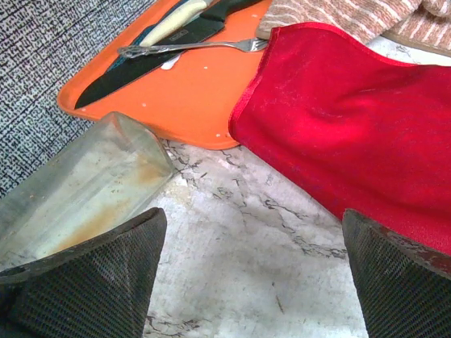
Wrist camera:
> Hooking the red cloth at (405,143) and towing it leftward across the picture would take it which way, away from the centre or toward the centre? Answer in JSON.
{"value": "toward the centre"}
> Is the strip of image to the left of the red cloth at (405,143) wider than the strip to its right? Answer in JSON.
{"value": "yes"}
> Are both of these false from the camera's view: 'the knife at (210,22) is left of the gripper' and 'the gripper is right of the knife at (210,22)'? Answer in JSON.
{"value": "no"}
